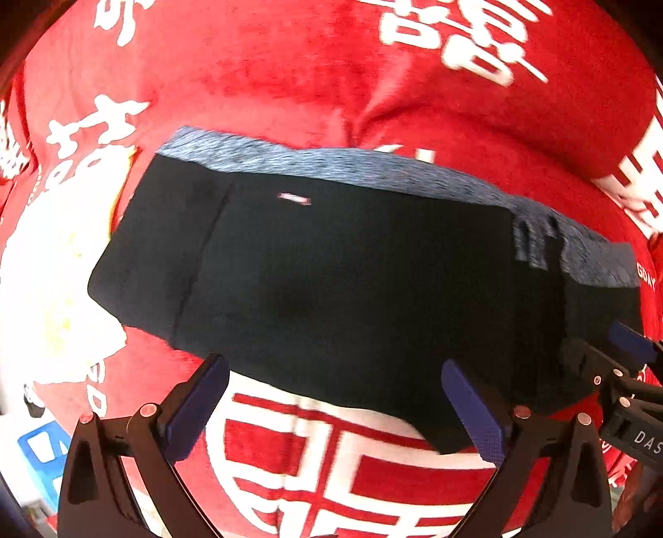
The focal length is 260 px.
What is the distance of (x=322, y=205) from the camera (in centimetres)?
19.0

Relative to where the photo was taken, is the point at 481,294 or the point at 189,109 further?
the point at 189,109

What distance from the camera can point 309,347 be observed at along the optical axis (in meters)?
0.17

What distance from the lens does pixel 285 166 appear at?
0.628ft

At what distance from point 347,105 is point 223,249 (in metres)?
0.20

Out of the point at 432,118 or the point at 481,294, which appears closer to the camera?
the point at 481,294

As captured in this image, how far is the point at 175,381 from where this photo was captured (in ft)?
0.56

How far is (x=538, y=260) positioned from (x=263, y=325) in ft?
0.75

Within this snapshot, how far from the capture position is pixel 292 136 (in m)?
0.23

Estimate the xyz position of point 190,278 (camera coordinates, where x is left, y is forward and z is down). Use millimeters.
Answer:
(110, 174, -2)

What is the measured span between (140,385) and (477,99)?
424mm

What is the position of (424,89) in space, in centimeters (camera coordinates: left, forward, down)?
(-8.9, 18.5, -18.7)

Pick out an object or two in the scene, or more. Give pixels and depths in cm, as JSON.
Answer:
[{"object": "red blanket", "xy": [289, 74], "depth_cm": 19.6}, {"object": "black pants", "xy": [331, 265], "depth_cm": 18.3}, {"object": "heathered blue-grey waistband", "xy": [373, 174], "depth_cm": 18.8}]

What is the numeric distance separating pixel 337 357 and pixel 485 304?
115mm

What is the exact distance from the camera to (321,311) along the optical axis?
0.17 m

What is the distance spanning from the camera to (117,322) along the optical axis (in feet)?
0.57

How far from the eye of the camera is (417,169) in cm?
18.5

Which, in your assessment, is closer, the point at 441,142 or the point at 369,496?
the point at 369,496
